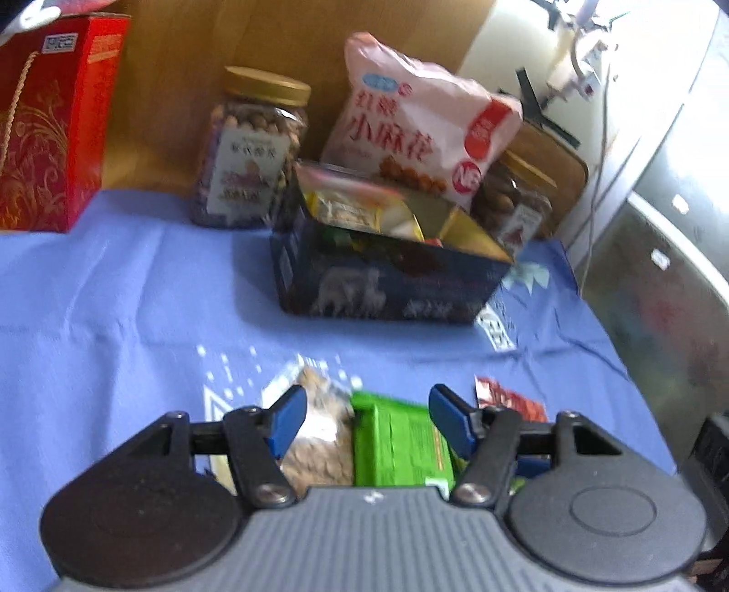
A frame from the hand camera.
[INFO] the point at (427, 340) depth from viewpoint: 30.7 cm
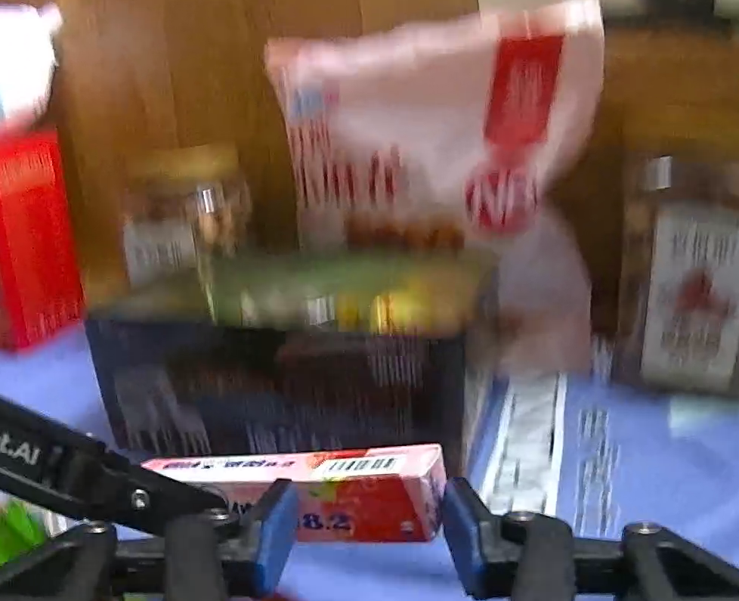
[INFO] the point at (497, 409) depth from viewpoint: 31.9 cm
